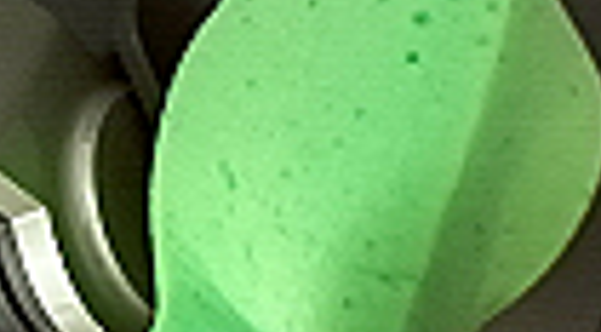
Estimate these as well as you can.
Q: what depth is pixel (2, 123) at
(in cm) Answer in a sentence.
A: Pixel (2, 123) is at a depth of 14.7 centimeters.
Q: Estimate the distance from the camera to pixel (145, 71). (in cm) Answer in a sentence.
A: The camera's distance to pixel (145, 71) comes out to 19.1 centimeters.
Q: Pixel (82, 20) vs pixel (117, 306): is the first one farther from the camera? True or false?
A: True.
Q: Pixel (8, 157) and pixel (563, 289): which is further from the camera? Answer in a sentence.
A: Of pixel (8, 157) and pixel (563, 289), the camera is farther from pixel (563, 289).
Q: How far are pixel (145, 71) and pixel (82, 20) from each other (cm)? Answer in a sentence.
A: The distance separating pixel (145, 71) and pixel (82, 20) is roughly 11.5 centimeters.
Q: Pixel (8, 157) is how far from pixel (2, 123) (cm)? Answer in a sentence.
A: The straight-line distance between pixel (2, 123) and pixel (8, 157) is 1.1 centimeters.
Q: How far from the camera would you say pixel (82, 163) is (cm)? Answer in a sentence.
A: From the lens, pixel (82, 163) is about 16.5 centimeters away.
